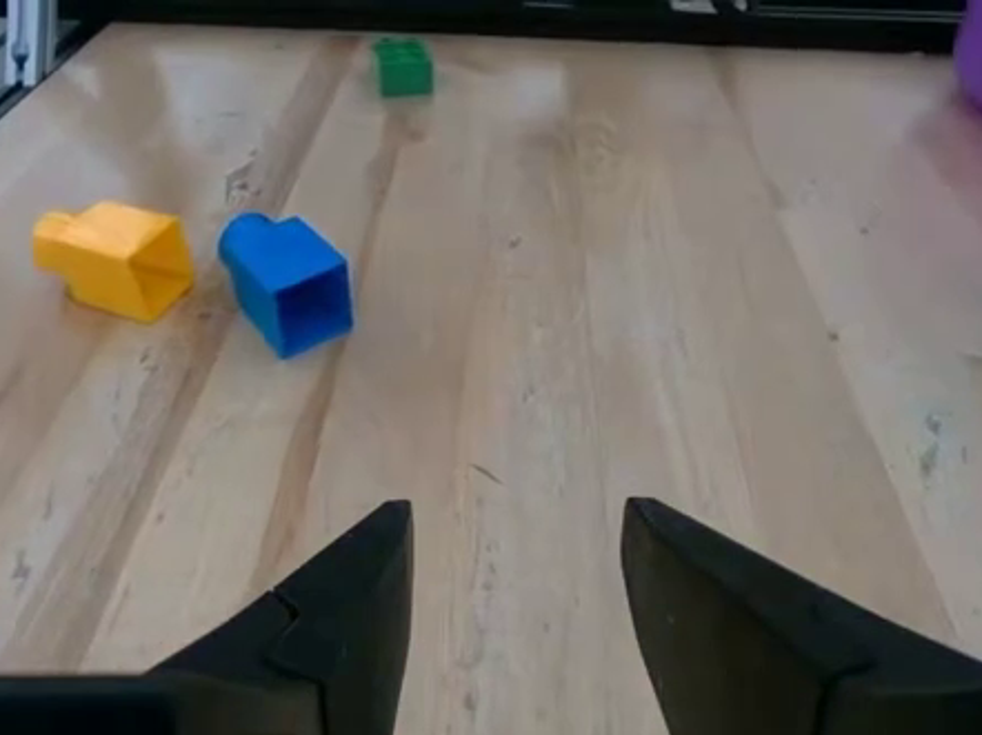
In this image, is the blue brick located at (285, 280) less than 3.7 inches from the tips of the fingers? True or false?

False

